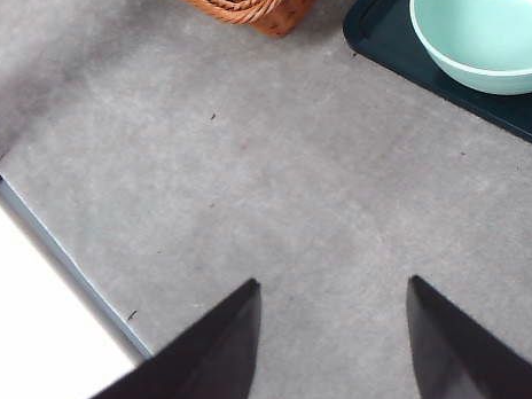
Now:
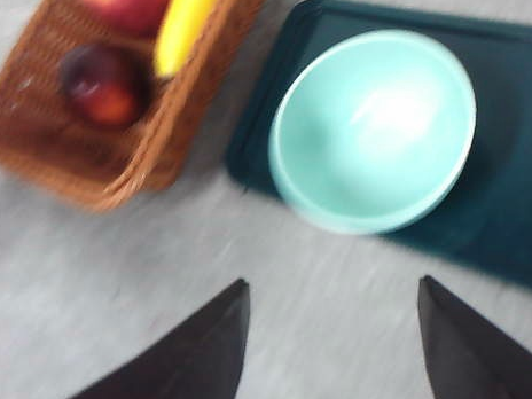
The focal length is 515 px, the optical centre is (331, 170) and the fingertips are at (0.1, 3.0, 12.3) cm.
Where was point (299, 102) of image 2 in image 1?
out of view
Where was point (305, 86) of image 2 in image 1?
out of view
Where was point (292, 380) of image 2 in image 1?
[365, 218]
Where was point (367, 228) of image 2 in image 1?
[482, 81]
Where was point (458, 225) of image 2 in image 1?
out of view
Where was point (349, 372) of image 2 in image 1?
[423, 221]
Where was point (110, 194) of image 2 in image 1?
[240, 10]
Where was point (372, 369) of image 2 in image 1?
[446, 223]
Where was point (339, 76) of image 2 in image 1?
out of view
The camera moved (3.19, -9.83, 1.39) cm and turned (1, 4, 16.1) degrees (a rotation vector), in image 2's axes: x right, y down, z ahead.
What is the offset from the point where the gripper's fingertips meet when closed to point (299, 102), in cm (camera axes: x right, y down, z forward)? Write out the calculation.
In image 1: out of view, so can't triangulate
Estimated depth ≈ 33.2 cm
Right of the camera = (x - centre x) · depth / focal length = (299 - 331) · 33.2 / 515 = -2.1 cm
Down from the camera = (y - centre y) · depth / focal length = (102 - 170) · 33.2 / 515 = -4.4 cm
Offset = (right, down, depth) - fingertips = (-2.1, -4.4, 33.2) - (0.1, 3.0, 12.3) = (-2.2, -7.4, 20.9) cm
Between the fingers? no
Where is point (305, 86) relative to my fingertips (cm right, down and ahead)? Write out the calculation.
In image 1: out of view, so can't triangulate
Estimated depth ≈ 33.1 cm
Right of the camera = (x - centre x) · depth / focal length = (305 - 331) · 33.1 / 515 = -1.7 cm
Down from the camera = (y - centre y) · depth / focal length = (86 - 170) · 33.1 / 515 = -5.4 cm
Offset = (right, down, depth) - fingertips = (-1.7, -5.4, 33.1) - (0.1, 3.0, 12.3) = (-1.8, -8.4, 20.8) cm
Between the fingers? no
